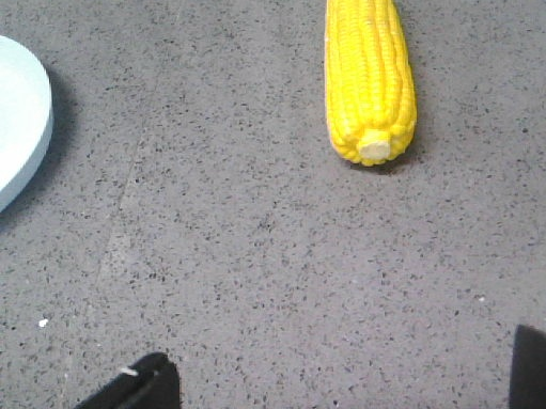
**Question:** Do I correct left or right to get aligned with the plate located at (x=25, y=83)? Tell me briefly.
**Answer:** Relative to the gripper, the plate located at (x=25, y=83) is on the left.

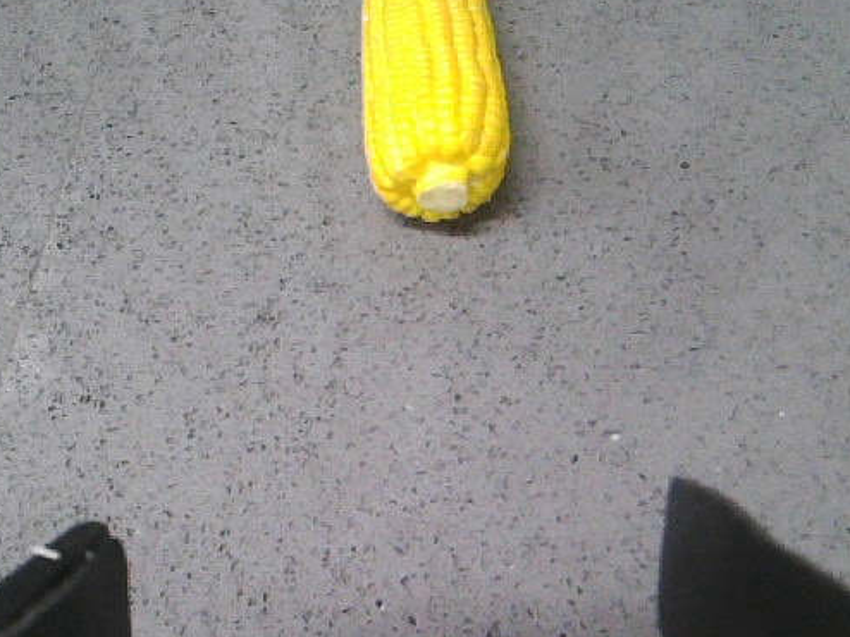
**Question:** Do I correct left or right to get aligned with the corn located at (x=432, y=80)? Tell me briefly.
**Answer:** Relative to the gripper, the corn located at (x=432, y=80) is on the right.

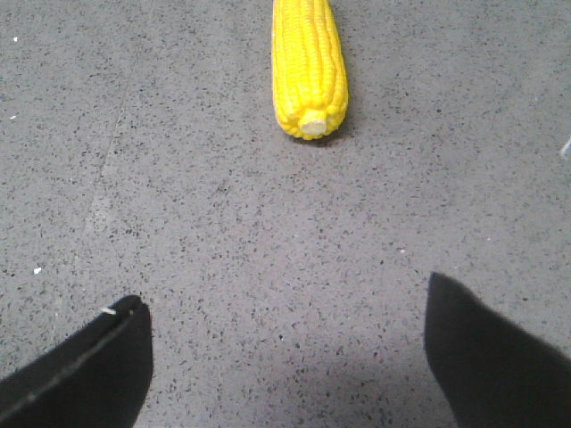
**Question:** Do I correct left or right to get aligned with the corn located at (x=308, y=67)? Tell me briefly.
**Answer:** Relative to the gripper, the corn located at (x=308, y=67) is on the right.

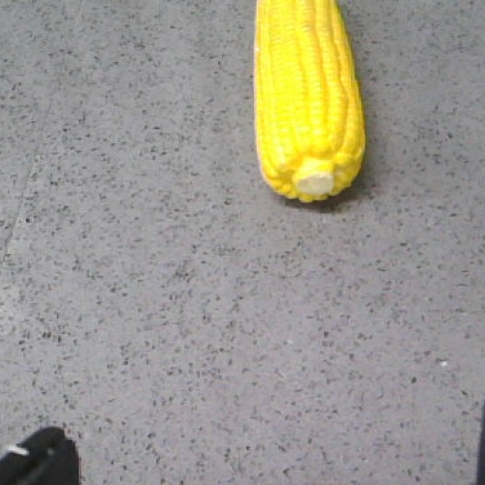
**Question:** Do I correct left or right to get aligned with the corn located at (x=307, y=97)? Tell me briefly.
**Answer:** Relative to the gripper, the corn located at (x=307, y=97) is on the right.

